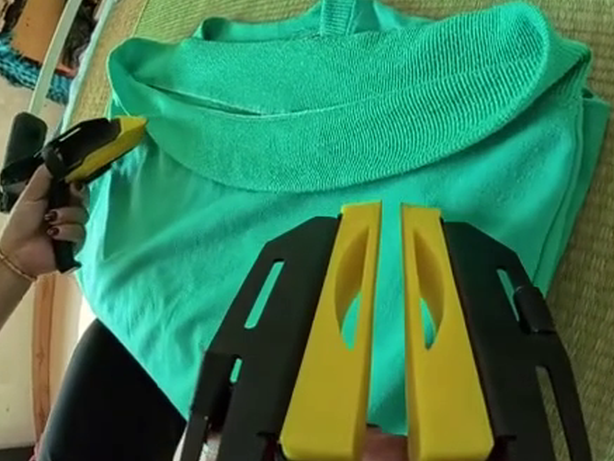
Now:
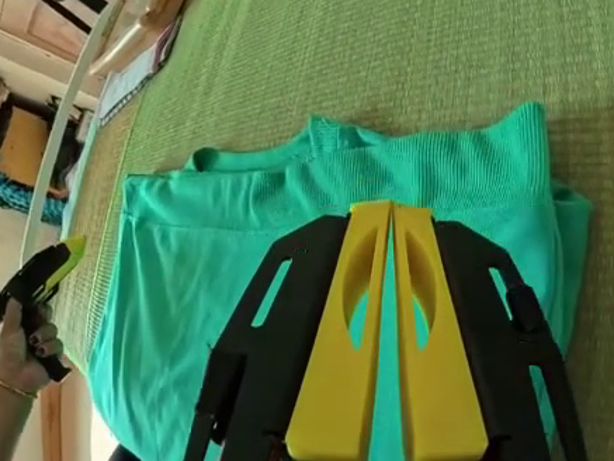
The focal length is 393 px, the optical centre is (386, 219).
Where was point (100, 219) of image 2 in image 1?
[105, 91]
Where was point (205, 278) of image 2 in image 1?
[198, 147]
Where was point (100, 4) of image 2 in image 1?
out of view
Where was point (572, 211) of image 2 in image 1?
[591, 113]
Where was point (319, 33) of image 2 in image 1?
out of view
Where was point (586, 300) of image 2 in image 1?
[589, 210]
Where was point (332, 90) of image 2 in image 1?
out of view
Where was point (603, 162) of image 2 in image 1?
out of view
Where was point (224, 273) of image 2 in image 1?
[216, 141]
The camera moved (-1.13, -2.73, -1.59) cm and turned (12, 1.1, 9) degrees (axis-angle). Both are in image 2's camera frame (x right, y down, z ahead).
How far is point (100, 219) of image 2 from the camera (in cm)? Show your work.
Match in image 1: (105, 91)
Lens distortion: too large to triangulate
Depth ≈ 67.9 cm
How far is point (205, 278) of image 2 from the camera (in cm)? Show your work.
Match in image 1: (198, 147)
Lens distortion: too large to triangulate
Depth ≈ 38.7 cm
